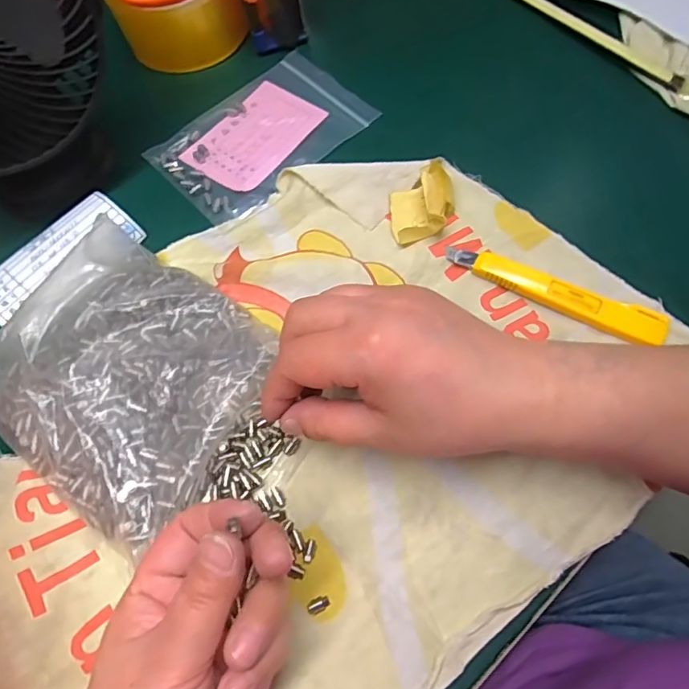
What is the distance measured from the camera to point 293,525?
0.263 m

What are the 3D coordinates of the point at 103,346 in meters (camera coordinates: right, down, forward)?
(-0.140, 0.001, 0.300)

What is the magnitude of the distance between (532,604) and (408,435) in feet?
0.352

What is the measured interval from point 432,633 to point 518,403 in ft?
0.387

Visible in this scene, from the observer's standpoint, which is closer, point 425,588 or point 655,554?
point 425,588

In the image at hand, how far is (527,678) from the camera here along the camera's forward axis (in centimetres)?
35.3

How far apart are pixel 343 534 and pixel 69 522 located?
5.61 inches

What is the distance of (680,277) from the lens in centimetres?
44.8

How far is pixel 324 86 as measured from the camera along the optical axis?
0.394m

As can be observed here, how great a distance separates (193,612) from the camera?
185mm

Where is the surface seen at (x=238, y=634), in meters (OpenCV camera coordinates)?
(-0.038, 0.104, 0.187)

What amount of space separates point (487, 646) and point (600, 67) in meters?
0.427

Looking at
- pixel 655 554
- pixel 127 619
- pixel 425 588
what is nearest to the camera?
pixel 127 619

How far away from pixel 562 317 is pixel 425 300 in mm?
114

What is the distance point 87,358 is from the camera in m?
0.297

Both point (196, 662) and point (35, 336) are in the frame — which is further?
point (35, 336)

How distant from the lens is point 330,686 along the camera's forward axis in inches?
9.23

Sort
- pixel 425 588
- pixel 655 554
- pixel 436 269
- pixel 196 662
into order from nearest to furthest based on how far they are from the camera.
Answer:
1. pixel 196 662
2. pixel 425 588
3. pixel 436 269
4. pixel 655 554

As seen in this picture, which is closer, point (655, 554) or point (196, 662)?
point (196, 662)

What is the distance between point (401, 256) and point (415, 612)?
200 millimetres

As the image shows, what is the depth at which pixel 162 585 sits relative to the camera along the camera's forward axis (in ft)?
0.686

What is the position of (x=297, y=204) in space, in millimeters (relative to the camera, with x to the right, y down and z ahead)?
(-31, -95, 340)

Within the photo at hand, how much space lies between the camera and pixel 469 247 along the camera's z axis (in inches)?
12.60
